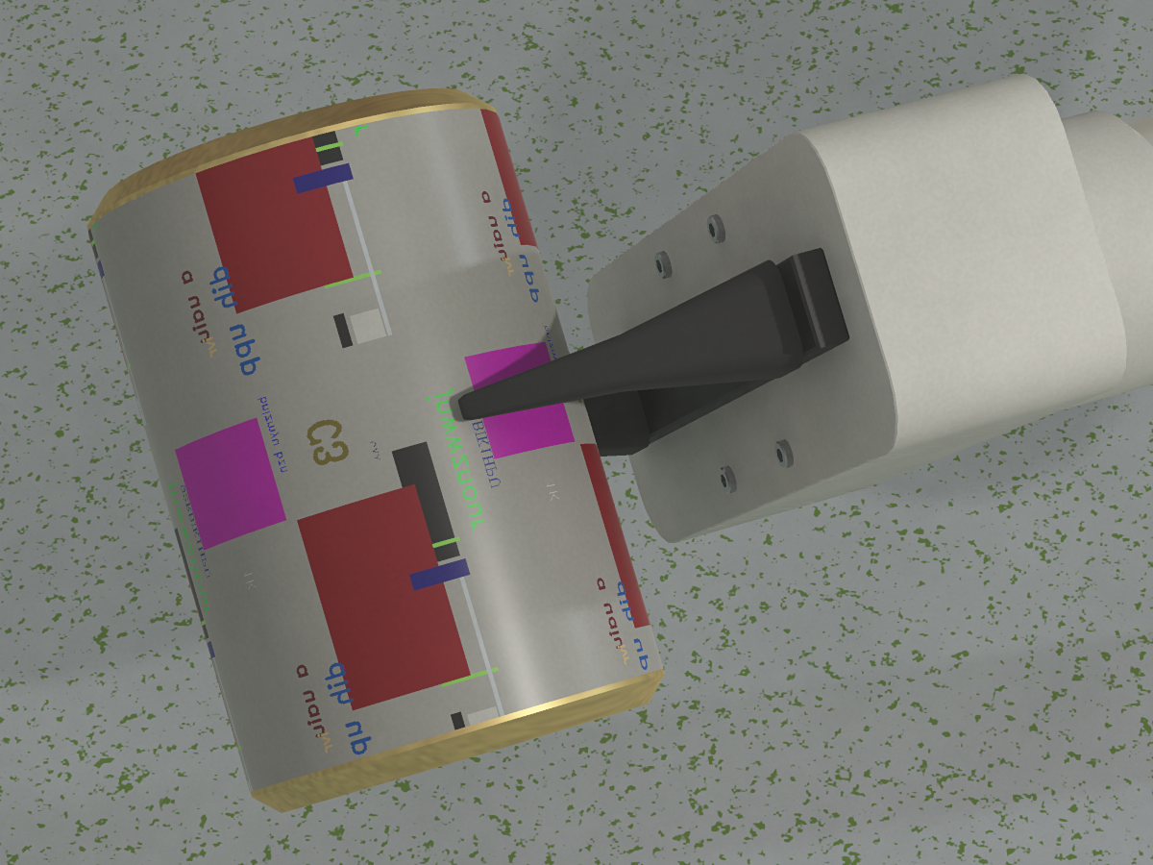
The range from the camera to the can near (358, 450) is sixty-three centimetres.
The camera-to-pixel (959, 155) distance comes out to sixty-two centimetres.
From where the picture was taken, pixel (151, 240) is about sixty-four centimetres away.
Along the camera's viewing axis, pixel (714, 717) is ninety-seven centimetres out.
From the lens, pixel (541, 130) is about one hundred twelve centimetres away.
